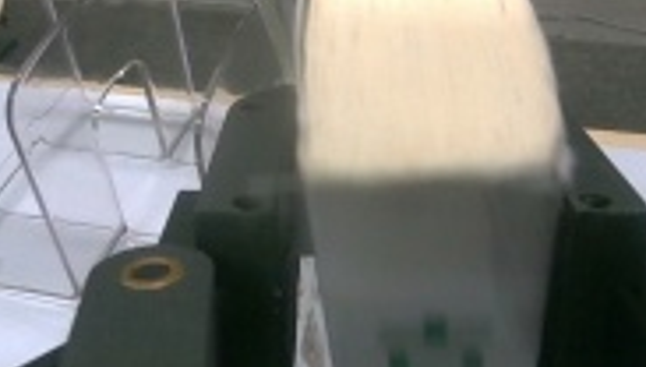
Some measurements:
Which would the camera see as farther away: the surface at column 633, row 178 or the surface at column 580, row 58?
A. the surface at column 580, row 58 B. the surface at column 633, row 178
A
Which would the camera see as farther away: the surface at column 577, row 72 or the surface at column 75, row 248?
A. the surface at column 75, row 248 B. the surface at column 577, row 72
B
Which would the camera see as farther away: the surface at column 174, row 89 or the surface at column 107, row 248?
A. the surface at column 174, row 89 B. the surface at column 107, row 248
A
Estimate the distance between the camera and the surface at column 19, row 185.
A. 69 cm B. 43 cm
B
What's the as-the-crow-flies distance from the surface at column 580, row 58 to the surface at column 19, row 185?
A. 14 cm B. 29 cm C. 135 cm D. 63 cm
C
